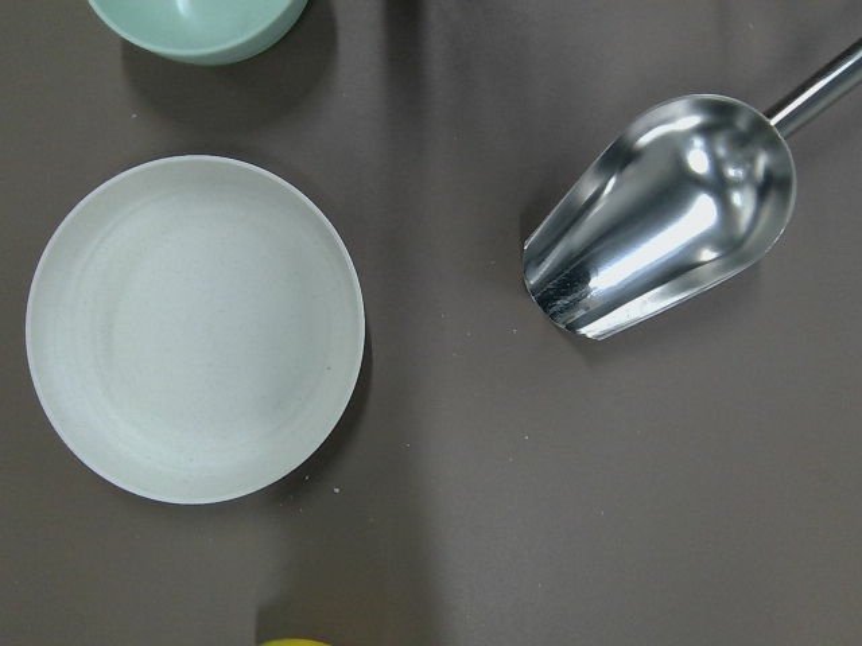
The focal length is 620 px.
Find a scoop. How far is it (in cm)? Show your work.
Pixel: (683, 202)
Endpoints: (664, 103), (746, 267)
Size in pixels = sqrt((746 - 664)^2 + (267 - 103)^2) = 183 px
Real size ≈ 9.9 cm
Depth = focal length * real size / size in pixels = 620 * 9.9 / 183 = 33.5 cm
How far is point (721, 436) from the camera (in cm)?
36.3
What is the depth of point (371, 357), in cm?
37.8
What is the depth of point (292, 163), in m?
0.383
